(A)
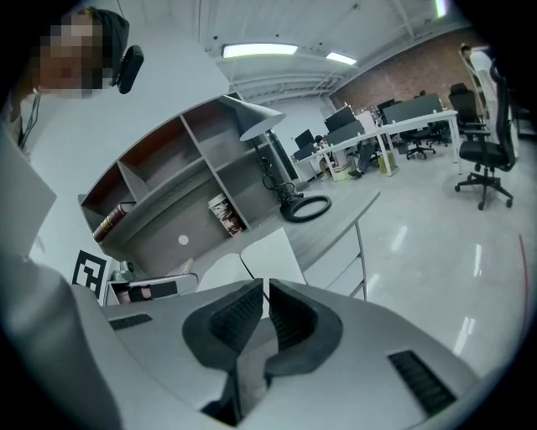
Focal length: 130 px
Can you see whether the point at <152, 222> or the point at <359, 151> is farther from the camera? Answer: The point at <359, 151> is further.
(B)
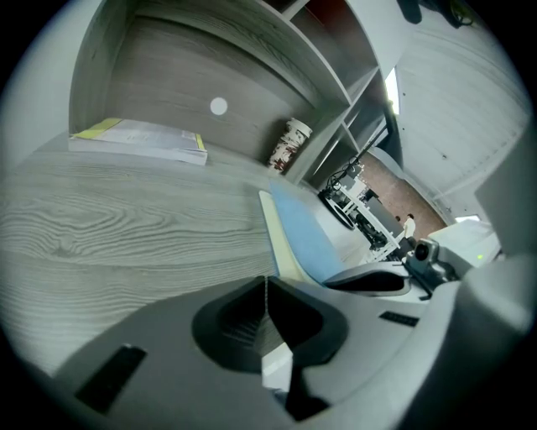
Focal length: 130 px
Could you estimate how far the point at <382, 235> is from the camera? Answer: That's 100.2 in.
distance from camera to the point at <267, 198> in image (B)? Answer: Its depth is about 9.8 in.
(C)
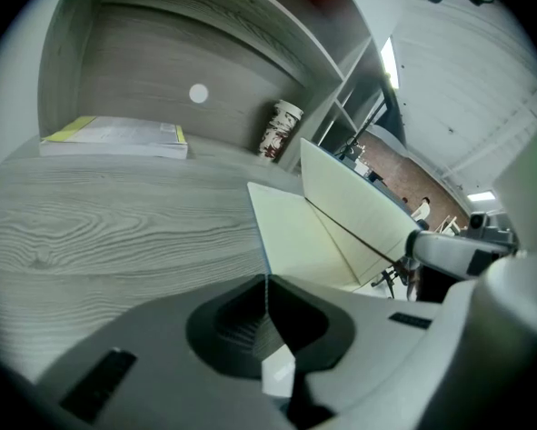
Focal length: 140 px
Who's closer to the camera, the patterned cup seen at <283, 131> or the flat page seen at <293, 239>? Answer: Pretty sure it's the flat page.
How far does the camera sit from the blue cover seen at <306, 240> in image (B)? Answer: That's 8.2 in.
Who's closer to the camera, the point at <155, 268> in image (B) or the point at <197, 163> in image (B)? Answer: The point at <155, 268> in image (B), it seems.
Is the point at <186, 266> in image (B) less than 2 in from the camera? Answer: no
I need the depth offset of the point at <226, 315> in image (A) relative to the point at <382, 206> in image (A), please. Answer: Approximately -41.7 in.
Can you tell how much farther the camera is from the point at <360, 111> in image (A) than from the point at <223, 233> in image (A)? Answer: 33.5 in behind.
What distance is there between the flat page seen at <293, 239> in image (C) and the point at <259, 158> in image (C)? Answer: About 12.2 in, straight-line.
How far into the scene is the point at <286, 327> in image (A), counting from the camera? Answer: That's 3.0 in.
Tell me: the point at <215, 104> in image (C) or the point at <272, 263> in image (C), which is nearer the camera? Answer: The point at <272, 263> in image (C) is the nearer one.
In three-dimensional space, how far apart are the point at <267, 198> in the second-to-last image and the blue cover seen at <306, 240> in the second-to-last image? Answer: About 4.3 in.
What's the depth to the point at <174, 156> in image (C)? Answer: It's about 7.4 in away.
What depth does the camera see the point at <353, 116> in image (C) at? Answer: Maybe 17.5 in.
